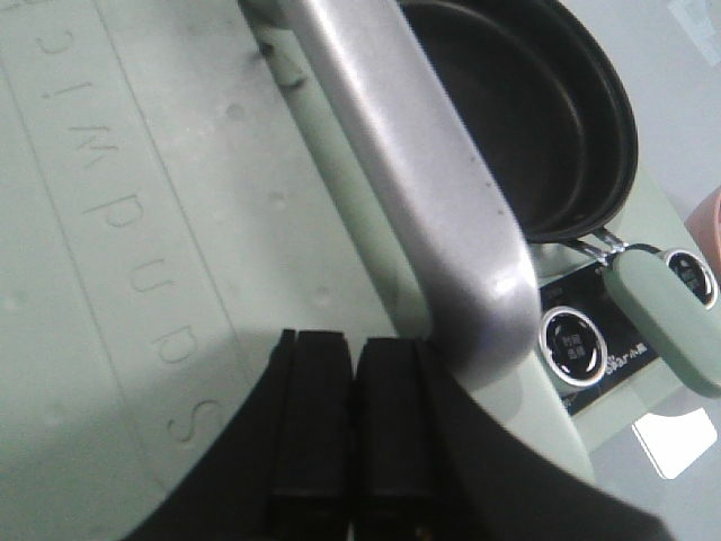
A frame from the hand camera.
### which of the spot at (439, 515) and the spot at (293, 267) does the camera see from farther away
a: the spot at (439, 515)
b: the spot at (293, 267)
b

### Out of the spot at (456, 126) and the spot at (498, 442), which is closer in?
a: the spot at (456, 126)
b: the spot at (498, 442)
b

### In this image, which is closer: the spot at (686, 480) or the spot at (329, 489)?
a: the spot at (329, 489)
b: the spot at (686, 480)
a

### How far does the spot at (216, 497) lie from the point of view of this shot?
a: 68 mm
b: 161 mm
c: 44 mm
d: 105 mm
a

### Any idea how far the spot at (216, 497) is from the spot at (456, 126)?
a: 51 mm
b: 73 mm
b

